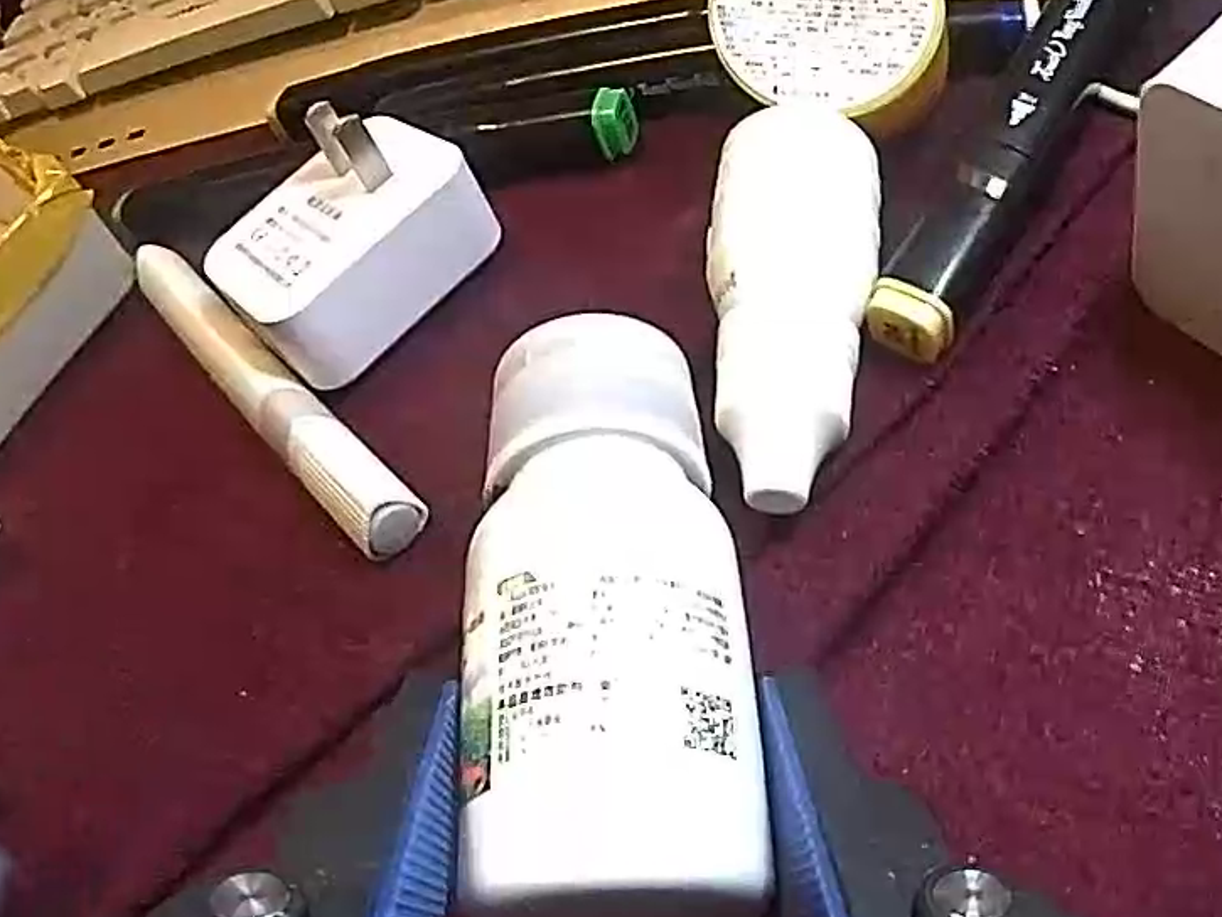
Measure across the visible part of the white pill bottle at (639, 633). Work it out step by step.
Physical span ≈ 3.1 cm
Edge pixels: (464, 633), (747, 633)
Span in the image = 747 - 464 = 283 px
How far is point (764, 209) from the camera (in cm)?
15.2
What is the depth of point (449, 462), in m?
0.174
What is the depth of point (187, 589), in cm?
17.8
